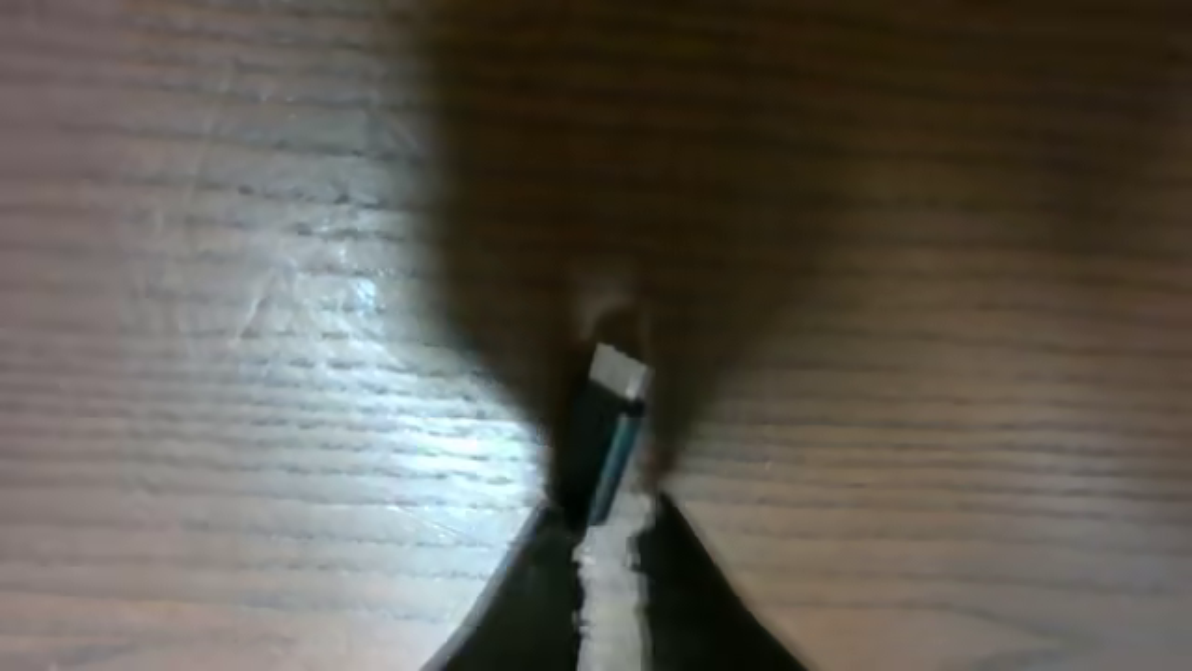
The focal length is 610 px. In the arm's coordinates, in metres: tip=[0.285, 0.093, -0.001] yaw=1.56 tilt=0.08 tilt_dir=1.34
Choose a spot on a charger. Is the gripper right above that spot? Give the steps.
Charger: at (613, 438)
Going straight down, the gripper lands at: (587, 529)
Offset right in the image: about 0.004 m
Offset up in the image: about 0.019 m
Image right, in the arm's axes = (cos(yaw), sin(yaw)) = (cos(1.56), sin(1.56)) = (0.011, 1.000)
Image up, in the arm's axes = (-sin(yaw), cos(yaw)) = (-1.000, 0.011)
Move = offset right * image right + offset up * image up = 0.004 * (0.011, 1.000) + 0.019 * (-1.000, 0.011) = (-0.019, 0.004) m
Goal = tip + move = (0.285, 0.093) + (-0.019, 0.004) = (0.266, 0.097) m
Length of the move = sqrt((-0.019)^2 + 0.004^2) = 0.019 m
Lined up (within 0.02 m)? 0.019 < 0.02, so yes
